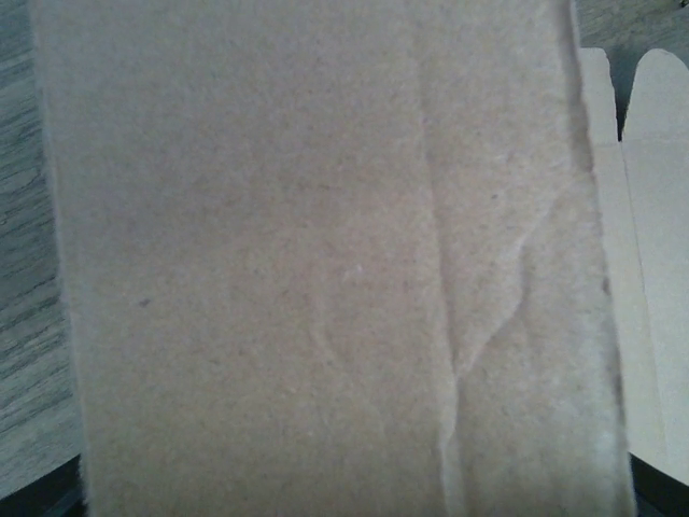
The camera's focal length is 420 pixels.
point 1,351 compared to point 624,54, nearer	Point 1,351
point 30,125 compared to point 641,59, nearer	Point 30,125
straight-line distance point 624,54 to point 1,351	41.4cm
